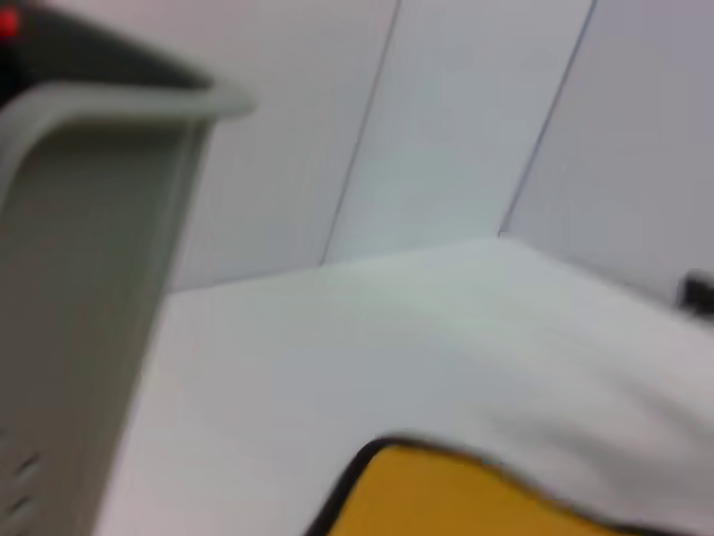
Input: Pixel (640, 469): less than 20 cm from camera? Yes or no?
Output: No.
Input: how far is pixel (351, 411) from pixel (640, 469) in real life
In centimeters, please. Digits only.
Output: 22.1
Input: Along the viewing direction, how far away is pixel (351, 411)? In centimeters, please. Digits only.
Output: 47.9
